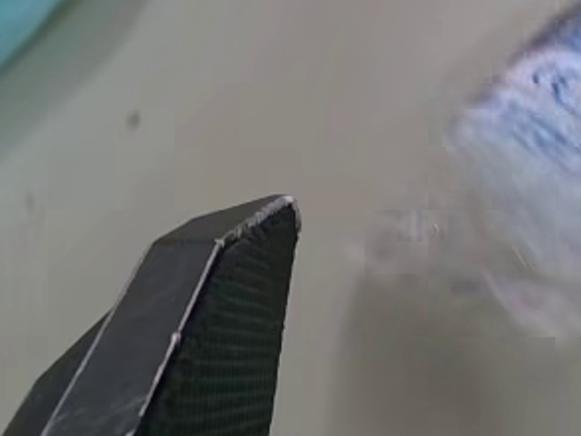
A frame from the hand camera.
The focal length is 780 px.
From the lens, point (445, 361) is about 11.4 cm away.
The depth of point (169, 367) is 6.5 cm.
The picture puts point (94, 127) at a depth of 14.6 cm.
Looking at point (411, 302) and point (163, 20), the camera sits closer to point (411, 302).
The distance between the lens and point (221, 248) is 7.9 cm.
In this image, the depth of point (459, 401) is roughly 11.1 cm.
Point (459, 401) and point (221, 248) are 5.0 cm apart.
